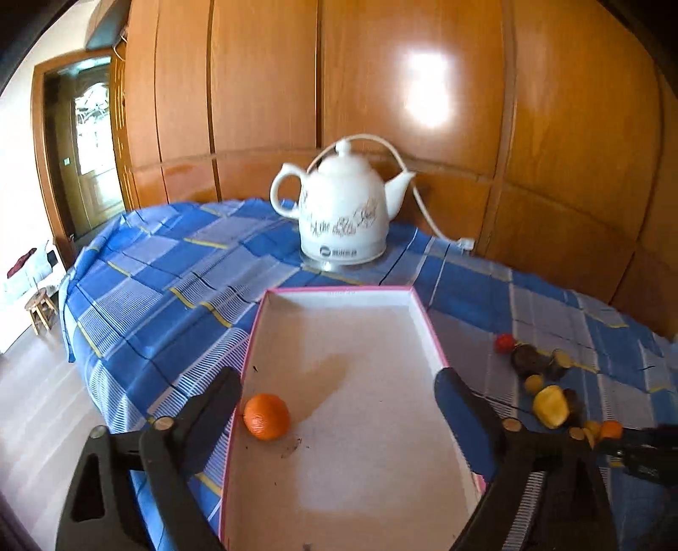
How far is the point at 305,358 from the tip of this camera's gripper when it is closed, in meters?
0.141

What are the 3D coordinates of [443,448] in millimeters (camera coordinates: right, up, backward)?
(91, -131, -182)

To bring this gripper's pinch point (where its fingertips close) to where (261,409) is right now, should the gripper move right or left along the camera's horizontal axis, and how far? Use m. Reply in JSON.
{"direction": "left", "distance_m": 0.057}

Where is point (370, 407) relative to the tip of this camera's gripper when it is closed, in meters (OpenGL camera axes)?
(0.030, -0.066, -0.089)

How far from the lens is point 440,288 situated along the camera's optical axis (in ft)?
1.204

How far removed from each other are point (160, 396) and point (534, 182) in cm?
64.9

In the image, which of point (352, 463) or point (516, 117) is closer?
point (352, 463)

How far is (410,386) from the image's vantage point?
236 millimetres

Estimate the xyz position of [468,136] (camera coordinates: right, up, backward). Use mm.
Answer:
(239, 289, -364)

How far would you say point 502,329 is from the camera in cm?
30.2

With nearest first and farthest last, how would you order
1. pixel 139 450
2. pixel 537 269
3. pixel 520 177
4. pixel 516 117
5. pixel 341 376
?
pixel 139 450 < pixel 341 376 < pixel 516 117 < pixel 520 177 < pixel 537 269

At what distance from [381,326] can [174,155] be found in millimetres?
941

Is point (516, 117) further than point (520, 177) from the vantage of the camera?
No

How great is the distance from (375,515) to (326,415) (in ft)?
0.327

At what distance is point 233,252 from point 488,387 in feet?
1.405

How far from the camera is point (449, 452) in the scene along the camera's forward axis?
178 millimetres

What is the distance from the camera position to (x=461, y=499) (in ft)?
0.466

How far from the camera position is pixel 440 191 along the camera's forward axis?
0.452 m

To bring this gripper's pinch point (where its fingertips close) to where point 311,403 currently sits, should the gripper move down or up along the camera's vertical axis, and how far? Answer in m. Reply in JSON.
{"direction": "down", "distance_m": 0.063}

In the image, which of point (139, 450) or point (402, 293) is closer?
point (139, 450)

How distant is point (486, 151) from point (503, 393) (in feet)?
1.331

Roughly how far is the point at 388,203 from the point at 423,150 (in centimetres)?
16.8

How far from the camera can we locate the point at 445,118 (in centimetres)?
36.4

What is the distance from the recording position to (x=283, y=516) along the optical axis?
0.138m

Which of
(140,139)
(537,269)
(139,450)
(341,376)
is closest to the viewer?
(139,450)

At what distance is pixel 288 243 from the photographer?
470mm

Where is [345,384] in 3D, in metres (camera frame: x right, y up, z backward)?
(0.009, -0.085, -0.240)
